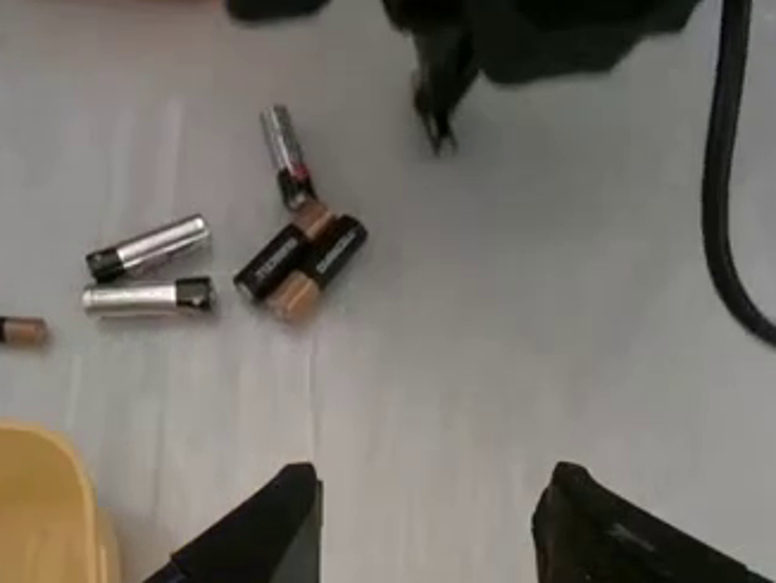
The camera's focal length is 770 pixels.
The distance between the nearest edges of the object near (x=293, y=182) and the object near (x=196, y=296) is 47 mm.
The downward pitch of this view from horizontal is 61 deg.
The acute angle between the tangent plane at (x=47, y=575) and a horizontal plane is 1 deg.
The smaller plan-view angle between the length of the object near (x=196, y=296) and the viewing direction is 84 deg.
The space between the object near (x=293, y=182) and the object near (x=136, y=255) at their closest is 33 mm.
